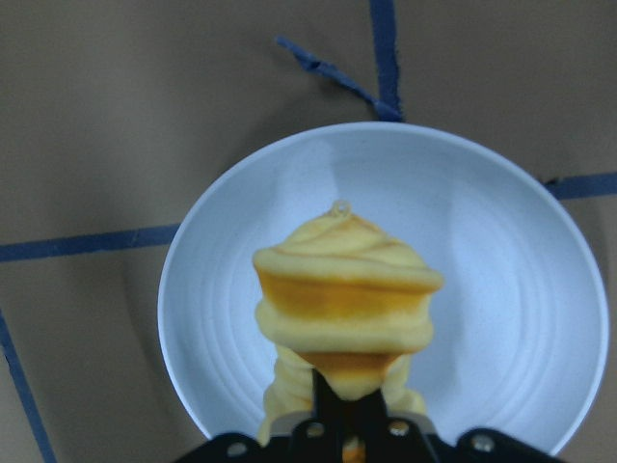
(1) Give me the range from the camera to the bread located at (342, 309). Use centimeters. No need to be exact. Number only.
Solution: 12
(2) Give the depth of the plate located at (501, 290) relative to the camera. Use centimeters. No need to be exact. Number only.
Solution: 21
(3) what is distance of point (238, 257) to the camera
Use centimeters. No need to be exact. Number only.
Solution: 22
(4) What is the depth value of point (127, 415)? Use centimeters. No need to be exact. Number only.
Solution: 27
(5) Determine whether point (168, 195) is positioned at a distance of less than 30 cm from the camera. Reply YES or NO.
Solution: YES
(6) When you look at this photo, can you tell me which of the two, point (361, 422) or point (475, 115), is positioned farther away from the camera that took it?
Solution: point (475, 115)
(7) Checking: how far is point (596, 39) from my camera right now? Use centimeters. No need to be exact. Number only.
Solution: 18
